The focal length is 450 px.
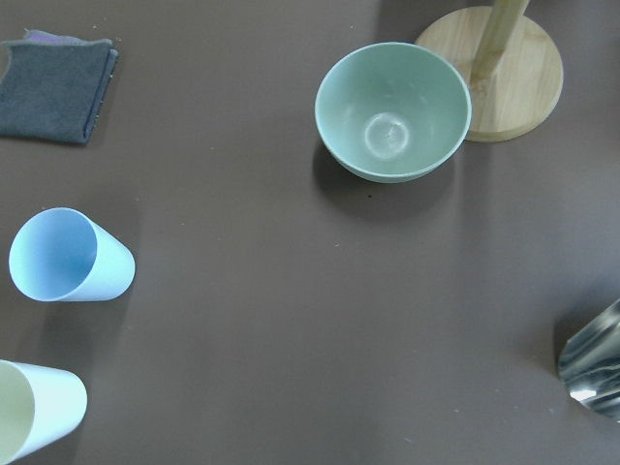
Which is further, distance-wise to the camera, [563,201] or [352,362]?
[563,201]

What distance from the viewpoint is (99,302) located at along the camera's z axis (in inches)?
16.93

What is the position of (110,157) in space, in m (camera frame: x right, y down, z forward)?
(-0.212, -0.078, 0.476)

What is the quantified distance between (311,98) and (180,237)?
20.0 centimetres

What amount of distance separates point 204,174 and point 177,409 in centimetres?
22.6

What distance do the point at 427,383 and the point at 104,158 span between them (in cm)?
39.3

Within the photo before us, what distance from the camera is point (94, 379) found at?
408mm

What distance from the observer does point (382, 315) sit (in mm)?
404

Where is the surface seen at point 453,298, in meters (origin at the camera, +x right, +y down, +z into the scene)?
(0.129, 0.061, 0.403)

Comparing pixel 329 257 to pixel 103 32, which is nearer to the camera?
pixel 329 257

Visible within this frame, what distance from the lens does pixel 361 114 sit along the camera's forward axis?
1.507 ft

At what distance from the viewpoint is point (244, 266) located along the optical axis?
16.86 inches

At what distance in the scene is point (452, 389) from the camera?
38.1cm

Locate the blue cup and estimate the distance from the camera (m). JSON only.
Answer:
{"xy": [68, 256], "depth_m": 0.427}

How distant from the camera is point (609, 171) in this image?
426 millimetres

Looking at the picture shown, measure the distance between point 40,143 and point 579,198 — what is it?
0.56m

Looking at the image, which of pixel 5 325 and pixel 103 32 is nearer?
pixel 5 325

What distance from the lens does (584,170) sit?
0.43 meters
